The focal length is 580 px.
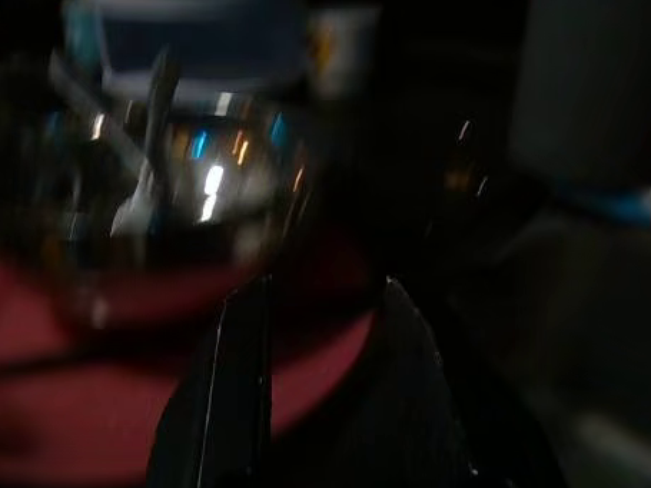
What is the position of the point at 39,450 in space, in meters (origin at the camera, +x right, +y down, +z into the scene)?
(-0.104, 0.075, 0.204)

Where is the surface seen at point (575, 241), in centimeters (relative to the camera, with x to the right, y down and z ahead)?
(17.3, -0.3, 41.0)

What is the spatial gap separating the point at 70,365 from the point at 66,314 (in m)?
0.026

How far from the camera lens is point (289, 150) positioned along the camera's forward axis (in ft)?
0.941

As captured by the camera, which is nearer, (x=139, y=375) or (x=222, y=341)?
(x=222, y=341)

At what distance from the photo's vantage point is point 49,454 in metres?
0.203

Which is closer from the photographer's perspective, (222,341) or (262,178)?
(222,341)

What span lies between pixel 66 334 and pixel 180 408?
0.213 metres

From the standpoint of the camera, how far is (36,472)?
0.630ft

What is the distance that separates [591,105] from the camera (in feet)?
1.278

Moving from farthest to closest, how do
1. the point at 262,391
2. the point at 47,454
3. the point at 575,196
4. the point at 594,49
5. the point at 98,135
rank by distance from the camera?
the point at 575,196 → the point at 594,49 → the point at 98,135 → the point at 47,454 → the point at 262,391

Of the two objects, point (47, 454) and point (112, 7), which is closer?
point (47, 454)

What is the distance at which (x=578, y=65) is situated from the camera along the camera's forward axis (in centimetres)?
38.0

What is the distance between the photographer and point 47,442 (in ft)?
0.684

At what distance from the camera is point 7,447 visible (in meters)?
0.204

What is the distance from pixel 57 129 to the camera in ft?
0.934

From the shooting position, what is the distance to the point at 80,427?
0.216 m

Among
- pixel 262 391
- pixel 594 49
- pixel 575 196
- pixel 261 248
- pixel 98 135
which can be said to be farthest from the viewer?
pixel 575 196

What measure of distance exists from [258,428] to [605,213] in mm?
412

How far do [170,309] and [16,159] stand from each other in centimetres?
11.6

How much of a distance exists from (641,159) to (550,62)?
93 mm

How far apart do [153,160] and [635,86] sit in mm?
306

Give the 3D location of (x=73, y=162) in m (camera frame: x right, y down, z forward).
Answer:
(-0.130, -0.042, 0.284)
